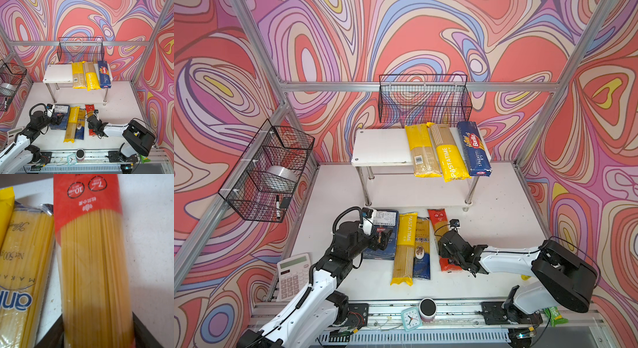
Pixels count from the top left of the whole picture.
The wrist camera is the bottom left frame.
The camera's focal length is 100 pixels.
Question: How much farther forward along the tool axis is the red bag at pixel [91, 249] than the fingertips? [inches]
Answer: 0.6

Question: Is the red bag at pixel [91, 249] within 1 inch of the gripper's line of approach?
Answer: no

